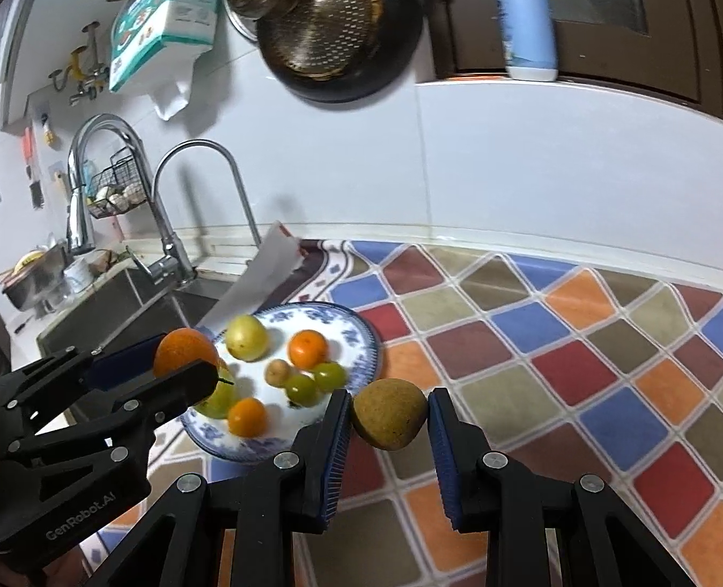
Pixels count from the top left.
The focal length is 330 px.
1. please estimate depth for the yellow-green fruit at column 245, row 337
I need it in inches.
12.9 inches
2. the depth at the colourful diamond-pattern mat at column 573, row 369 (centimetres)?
25.6 centimetres
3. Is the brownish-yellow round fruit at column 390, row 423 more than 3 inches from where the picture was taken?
yes
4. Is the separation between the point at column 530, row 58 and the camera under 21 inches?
yes
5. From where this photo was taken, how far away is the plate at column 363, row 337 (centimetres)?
33.3 centimetres
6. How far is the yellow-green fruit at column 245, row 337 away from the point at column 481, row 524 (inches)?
12.0 inches
